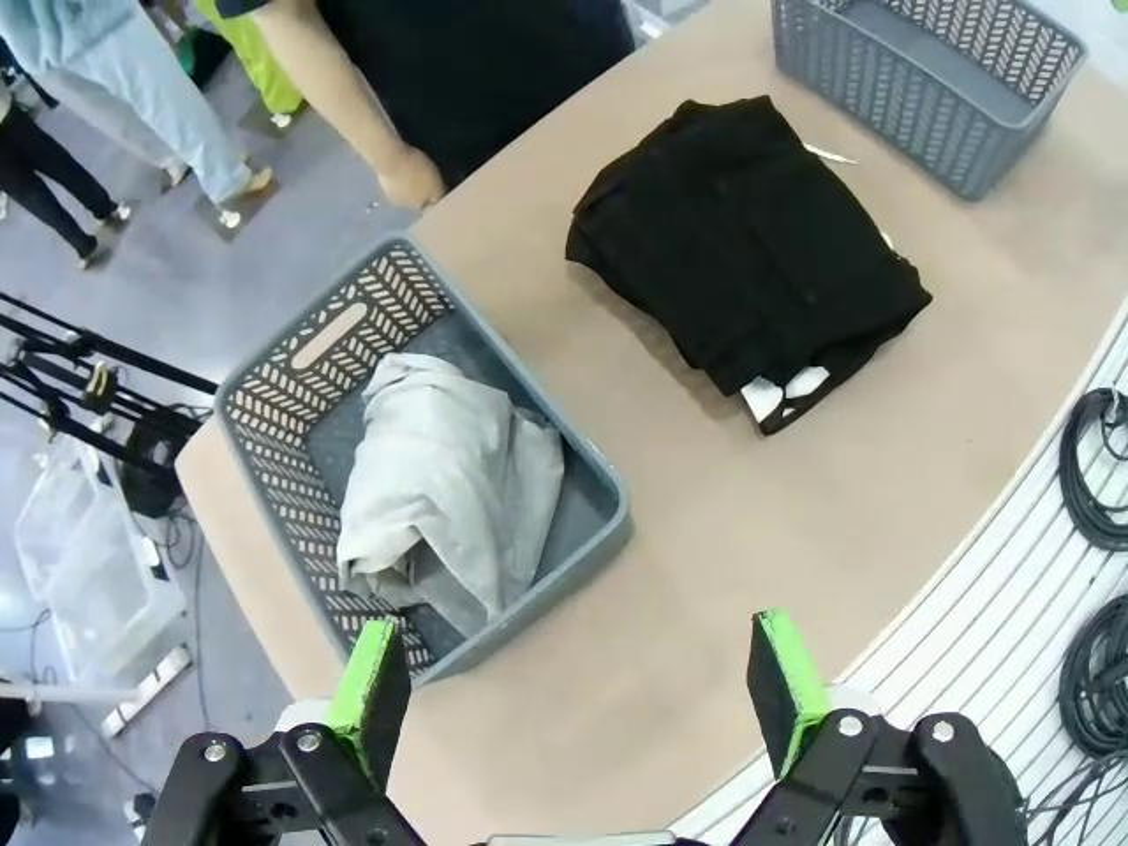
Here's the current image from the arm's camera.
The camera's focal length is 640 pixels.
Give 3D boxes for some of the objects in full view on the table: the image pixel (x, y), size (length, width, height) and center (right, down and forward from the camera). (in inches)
- folded black garment: [719, 226], [10.1, 8.2, 4.2], [6.1, -5.4, 19.5] in

